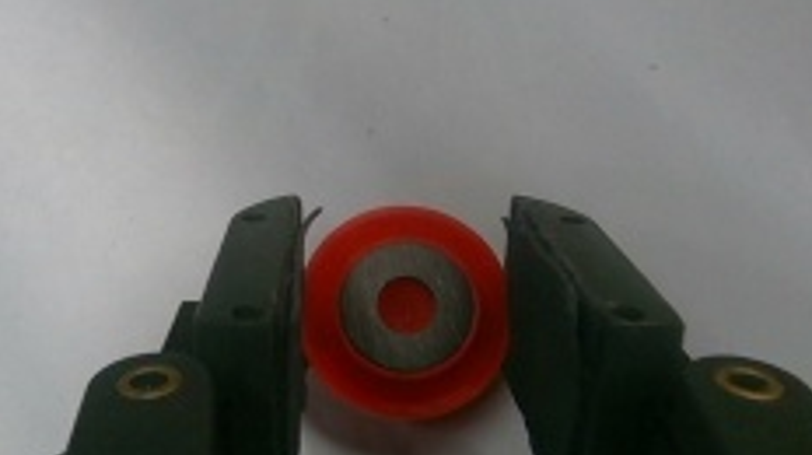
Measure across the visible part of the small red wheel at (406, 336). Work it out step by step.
Physical size ≈ 2.7 cm
Opposite edges: (406, 208), (406, 421)
Size in pixels = 421 − 208 = 213 px
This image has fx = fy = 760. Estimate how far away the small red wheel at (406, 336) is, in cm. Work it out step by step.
Depth = focal length × physical size ÷ size in pixels = 760 × 2.7 ÷ 213 = 9.6 cm
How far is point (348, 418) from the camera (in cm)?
10.8
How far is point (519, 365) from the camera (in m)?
0.092
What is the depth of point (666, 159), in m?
0.126
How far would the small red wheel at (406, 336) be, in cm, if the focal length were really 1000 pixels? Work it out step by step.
Depth = focal length × physical size ÷ size in pixels = 1000 × 2.7 ÷ 213 = 12.7 cm
